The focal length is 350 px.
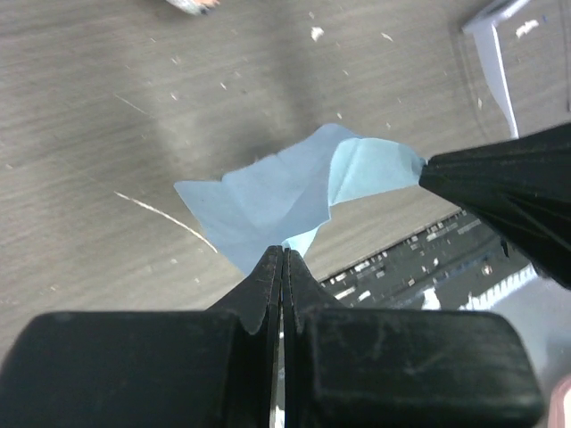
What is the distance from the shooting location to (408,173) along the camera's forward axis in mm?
165

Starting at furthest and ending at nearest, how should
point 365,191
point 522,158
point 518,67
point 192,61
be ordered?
point 518,67 → point 192,61 → point 365,191 → point 522,158

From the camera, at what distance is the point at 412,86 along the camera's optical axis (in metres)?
0.301

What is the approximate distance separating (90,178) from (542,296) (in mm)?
522

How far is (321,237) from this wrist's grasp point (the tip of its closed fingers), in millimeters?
149

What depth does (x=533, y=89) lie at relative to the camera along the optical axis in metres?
0.362

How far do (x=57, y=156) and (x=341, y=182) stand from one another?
0.172m

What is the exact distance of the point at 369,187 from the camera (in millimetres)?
165

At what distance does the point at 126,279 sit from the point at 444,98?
307 mm

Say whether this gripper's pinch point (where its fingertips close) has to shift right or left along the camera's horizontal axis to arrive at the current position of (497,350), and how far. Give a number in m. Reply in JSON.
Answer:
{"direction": "right", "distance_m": 0.022}

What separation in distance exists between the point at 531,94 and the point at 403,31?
0.178m

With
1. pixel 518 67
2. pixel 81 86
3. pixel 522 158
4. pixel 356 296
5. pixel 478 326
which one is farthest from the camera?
pixel 518 67

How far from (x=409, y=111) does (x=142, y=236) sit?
242 millimetres

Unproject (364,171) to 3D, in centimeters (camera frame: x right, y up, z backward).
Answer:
(3.7, 2.0, -16.4)

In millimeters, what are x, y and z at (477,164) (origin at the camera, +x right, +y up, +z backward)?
(78, 21, -140)

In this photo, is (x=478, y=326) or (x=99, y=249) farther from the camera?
(x=99, y=249)

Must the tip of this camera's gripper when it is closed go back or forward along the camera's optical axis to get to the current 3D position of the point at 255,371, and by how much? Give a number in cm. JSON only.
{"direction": "back", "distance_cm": 9.8}

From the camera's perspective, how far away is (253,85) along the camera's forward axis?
24.8 cm

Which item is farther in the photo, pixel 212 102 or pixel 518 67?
pixel 518 67

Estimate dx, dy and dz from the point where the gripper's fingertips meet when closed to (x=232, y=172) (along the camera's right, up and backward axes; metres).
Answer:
(-0.036, 0.048, -0.104)

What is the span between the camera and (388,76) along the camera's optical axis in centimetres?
29.0

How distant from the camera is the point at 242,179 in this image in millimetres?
248

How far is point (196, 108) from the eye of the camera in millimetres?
236

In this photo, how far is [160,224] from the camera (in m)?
0.241

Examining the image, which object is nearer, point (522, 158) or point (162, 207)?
point (522, 158)

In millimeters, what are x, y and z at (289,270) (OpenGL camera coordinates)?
(1, -18, -113)

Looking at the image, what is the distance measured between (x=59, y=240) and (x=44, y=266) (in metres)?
0.019
